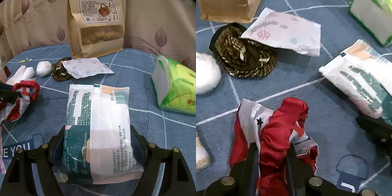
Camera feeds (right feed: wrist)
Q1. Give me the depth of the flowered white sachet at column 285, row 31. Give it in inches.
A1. 7.0 in

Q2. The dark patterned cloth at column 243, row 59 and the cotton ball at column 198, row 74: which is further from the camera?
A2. the dark patterned cloth

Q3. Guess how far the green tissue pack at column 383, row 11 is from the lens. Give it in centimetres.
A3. 19.0 cm

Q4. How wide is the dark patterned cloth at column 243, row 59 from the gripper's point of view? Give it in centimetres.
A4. 4.5 cm

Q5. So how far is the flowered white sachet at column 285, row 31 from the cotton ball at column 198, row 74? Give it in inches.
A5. 4.0 in

